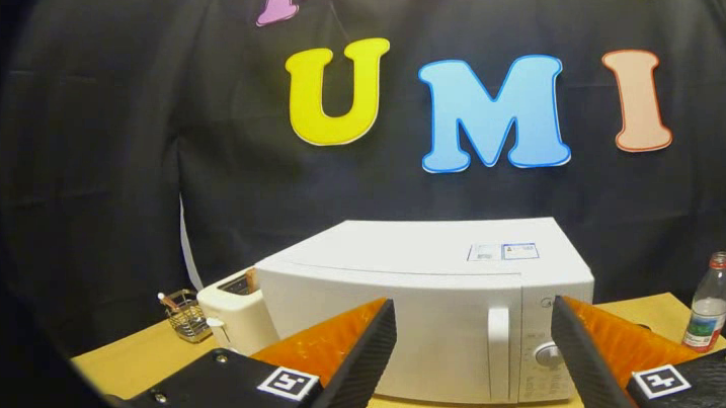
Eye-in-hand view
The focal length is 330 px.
Measured from the camera, the round knob at (546, 351) is 10.7 inches away.
Measured from the camera, the white microwave at (430, 301) is 12.2 inches away.
Measured from the camera, the white toaster at (237, 310) is 17.9 inches away.
Measured from the camera, point (582, 283) is 9.7 inches away.
Measured from the camera, point (397, 51) is 30.5 inches away.
Measured from the camera, the vertical handle at (498, 339) is 10.8 inches away.
The direct distance between the white toaster at (237, 310) and point (383, 197) works out to 19.0 inches.
